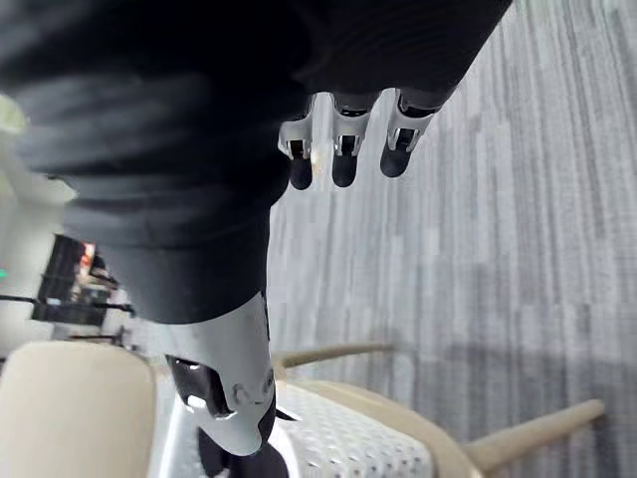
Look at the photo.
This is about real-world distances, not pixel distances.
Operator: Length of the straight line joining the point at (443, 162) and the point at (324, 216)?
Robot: 437 mm
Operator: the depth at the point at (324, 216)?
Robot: 1071 mm
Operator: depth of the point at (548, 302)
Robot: 519 mm
